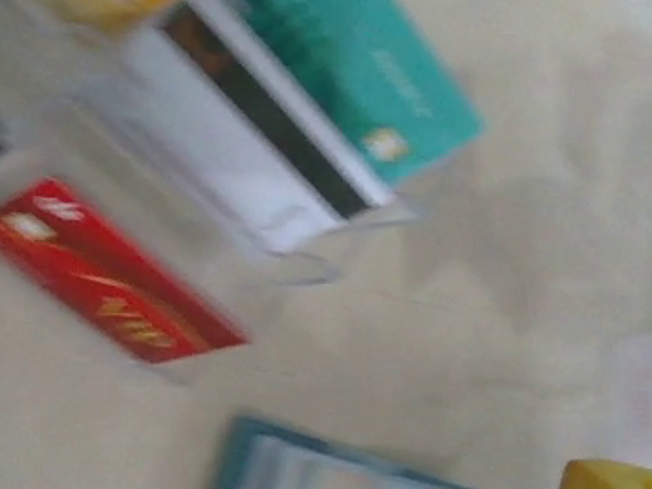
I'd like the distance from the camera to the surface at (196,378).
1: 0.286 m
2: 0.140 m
1
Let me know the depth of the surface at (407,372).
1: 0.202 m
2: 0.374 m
2
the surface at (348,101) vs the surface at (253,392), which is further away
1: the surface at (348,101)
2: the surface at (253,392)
2
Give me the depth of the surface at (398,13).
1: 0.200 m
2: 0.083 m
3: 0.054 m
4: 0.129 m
1
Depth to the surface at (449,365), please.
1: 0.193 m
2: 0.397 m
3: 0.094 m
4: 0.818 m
2
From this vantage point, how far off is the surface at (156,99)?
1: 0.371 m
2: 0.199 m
2
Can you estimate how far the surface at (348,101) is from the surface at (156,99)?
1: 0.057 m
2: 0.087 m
1
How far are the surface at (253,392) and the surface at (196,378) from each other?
0.031 m
